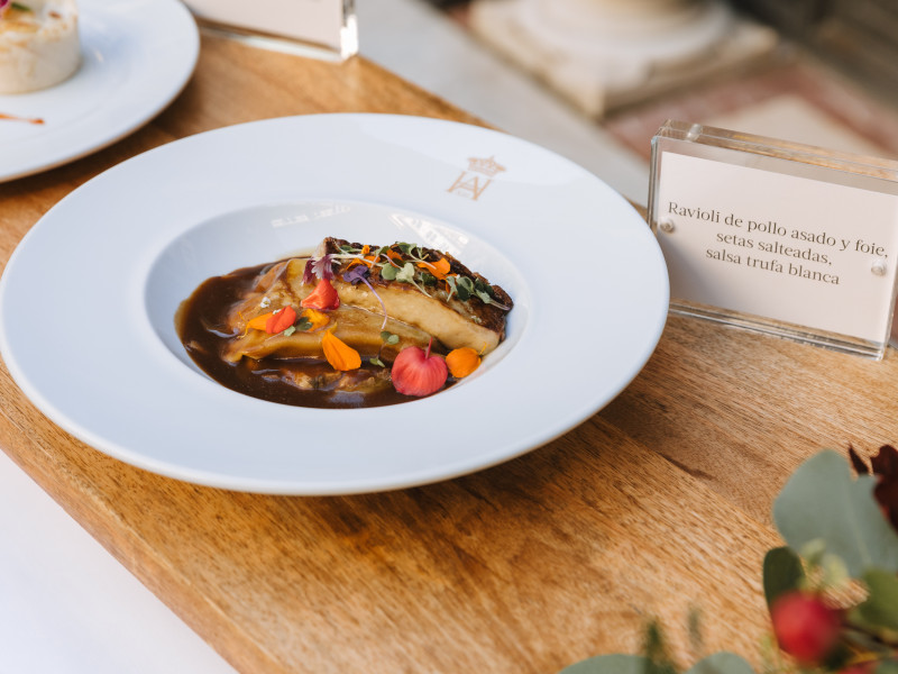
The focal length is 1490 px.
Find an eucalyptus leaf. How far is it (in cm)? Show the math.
Pixel: (781, 573)
Edges: (768, 607), (789, 548)
Span in pixels = sqrt((789 - 768)^2 + (607 - 548)^2) = 63 px
True span: about 2.3 cm
Distance = focal length * true span / span in pixels = 1490 * 2.3 / 63 = 54.4 cm
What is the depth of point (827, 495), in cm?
53.0
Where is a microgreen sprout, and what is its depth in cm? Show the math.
Pixel: (363, 278)
Edges: (353, 267), (385, 326)
Span in pixels = sqrt((385 - 353)^2 + (326 - 267)^2) = 67 px
True span: about 3.3 cm
Distance = focal length * true span / span in pixels = 1490 * 3.3 / 67 = 73.4 cm
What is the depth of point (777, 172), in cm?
70.8
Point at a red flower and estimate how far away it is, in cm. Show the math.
Pixel: (805, 627)
Edges: (782, 595), (825, 658)
Span in pixels = sqrt((825 - 782)^2 + (658 - 595)^2) = 76 px
True span: about 2.5 cm
Distance = focal length * true span / span in pixels = 1490 * 2.5 / 76 = 49.0 cm
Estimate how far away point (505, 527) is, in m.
0.65
